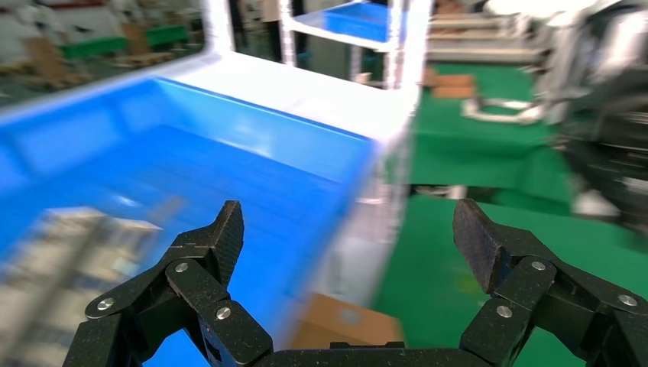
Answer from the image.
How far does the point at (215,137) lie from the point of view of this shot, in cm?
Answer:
48.6 cm
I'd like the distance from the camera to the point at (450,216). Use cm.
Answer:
79.1 cm
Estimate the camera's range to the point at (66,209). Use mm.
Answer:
345 mm
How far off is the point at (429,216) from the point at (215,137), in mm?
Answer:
532 mm
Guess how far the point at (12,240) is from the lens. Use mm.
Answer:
309 mm
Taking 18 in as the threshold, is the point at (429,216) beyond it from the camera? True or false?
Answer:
True
